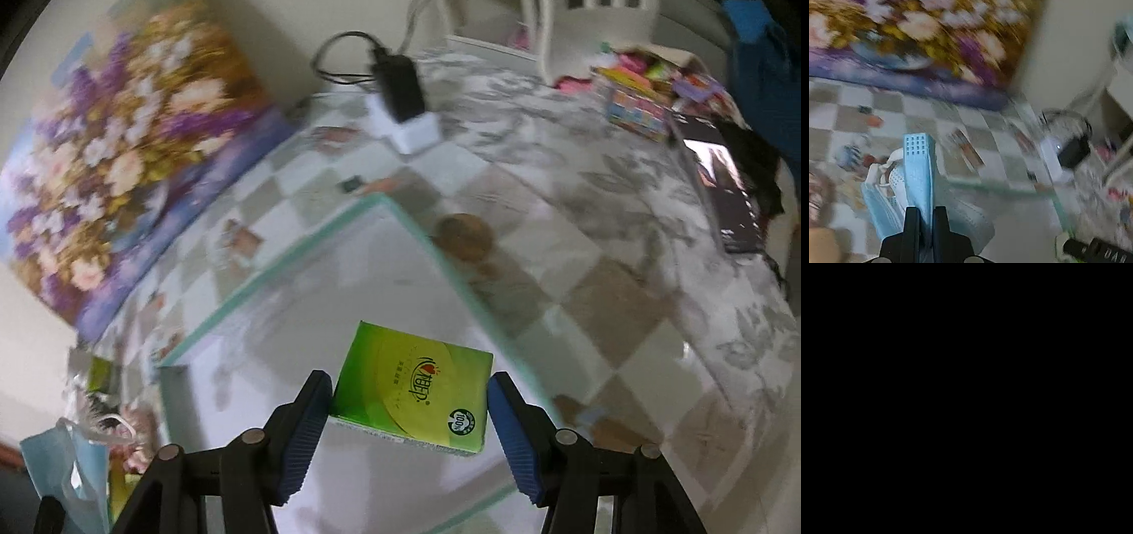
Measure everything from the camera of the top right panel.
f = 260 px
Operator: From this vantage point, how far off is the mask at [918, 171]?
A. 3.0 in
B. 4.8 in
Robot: B.
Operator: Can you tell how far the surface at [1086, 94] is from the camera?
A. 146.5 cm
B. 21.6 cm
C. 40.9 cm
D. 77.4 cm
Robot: D.
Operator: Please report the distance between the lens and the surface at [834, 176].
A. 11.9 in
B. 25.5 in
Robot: A.
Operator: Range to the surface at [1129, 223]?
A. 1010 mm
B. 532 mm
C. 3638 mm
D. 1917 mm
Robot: B.
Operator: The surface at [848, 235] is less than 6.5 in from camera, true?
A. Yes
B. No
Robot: B.
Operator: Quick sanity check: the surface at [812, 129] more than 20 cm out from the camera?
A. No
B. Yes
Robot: B.
